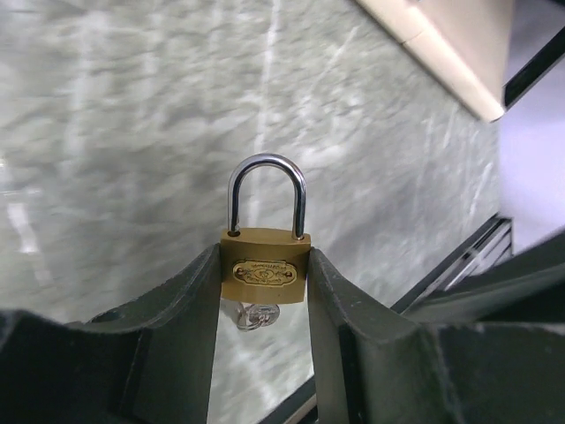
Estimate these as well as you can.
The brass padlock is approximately 31 mm in width.
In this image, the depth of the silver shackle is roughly 129 mm.
